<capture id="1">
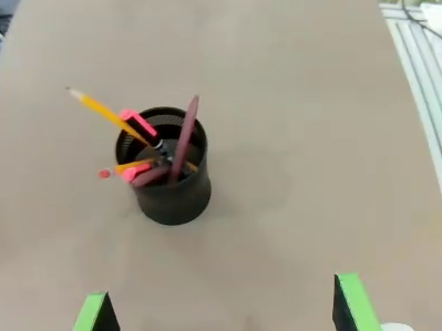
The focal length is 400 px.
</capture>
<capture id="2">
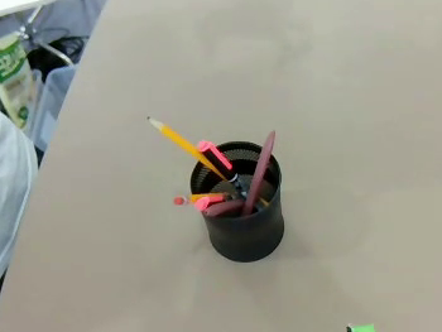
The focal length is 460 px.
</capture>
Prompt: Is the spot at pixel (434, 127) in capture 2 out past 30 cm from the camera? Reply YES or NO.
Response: YES

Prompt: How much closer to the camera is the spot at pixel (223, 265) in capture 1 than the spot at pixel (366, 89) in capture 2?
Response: 17.2 cm

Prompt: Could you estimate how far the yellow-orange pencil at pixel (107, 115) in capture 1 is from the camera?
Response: 34.6 cm

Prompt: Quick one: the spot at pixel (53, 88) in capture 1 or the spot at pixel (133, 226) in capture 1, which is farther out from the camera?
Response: the spot at pixel (53, 88) in capture 1

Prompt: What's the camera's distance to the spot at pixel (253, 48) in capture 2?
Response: 64.7 cm

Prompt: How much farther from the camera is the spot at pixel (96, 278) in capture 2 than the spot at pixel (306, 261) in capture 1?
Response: 8.1 cm

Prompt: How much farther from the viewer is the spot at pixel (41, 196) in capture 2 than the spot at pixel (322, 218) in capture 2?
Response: 7.4 cm

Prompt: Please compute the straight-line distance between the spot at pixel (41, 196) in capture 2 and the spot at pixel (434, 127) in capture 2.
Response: 50.6 cm

